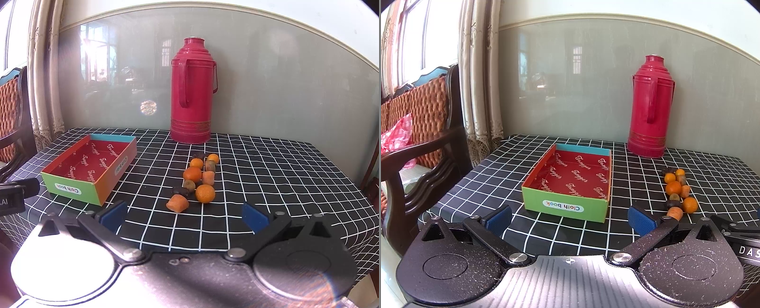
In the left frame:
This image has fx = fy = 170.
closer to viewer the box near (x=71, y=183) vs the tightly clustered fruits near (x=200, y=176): The box
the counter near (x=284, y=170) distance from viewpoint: 448 mm
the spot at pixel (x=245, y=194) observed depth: 361 mm
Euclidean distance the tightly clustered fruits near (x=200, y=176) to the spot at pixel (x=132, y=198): 150 mm
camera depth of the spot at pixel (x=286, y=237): 73 mm
